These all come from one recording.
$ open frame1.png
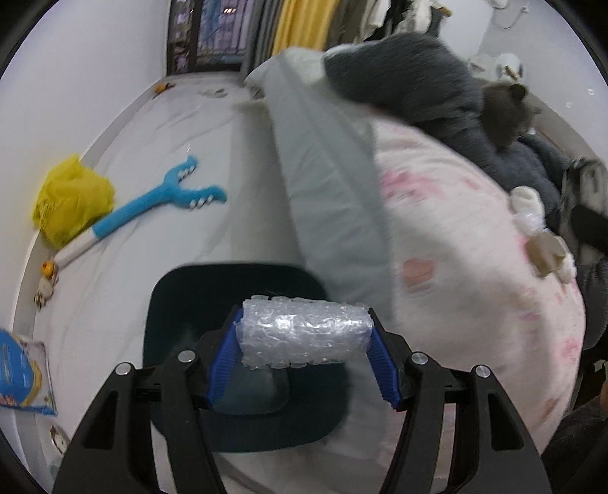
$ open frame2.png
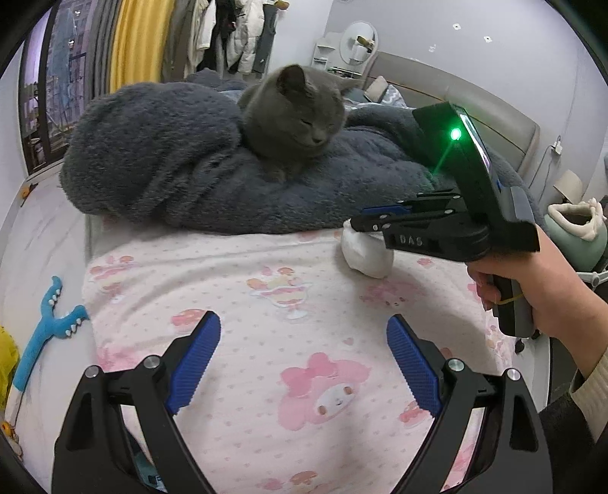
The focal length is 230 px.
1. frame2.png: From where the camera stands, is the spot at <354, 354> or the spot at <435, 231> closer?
the spot at <435, 231>
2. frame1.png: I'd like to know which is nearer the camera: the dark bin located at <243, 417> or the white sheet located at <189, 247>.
the dark bin
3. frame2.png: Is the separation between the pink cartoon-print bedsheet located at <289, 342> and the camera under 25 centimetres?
yep
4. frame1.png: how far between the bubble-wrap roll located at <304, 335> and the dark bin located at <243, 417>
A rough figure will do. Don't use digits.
forty-two centimetres
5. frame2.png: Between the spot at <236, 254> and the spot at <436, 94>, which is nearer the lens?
the spot at <236, 254>
